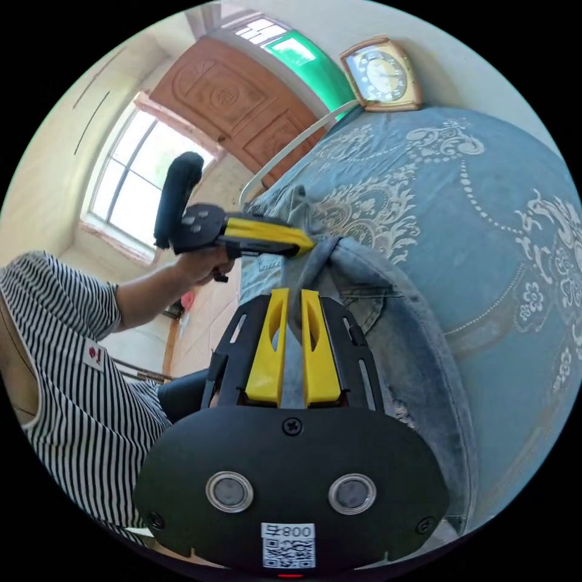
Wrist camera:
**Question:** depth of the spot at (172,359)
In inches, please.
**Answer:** 115.3 inches

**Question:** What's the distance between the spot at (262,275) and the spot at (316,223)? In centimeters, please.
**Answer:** 18.7 centimeters

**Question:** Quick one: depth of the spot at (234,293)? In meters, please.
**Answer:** 1.994 meters

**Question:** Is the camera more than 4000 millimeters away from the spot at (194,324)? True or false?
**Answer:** false

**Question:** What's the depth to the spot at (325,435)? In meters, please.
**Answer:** 0.042 meters

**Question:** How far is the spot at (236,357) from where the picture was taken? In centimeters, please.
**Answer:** 7.2 centimeters

